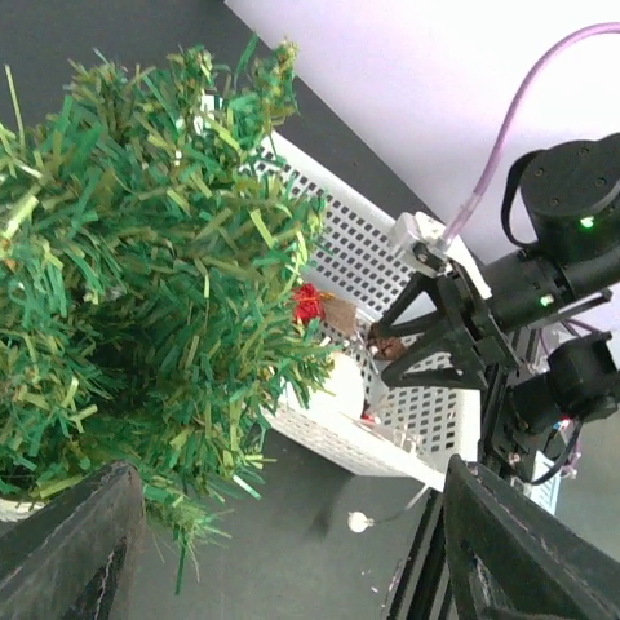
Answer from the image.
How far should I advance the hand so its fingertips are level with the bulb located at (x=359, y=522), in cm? 25.4 cm
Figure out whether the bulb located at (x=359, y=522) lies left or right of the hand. right
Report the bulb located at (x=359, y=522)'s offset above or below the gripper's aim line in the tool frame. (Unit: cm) 28.9 cm down
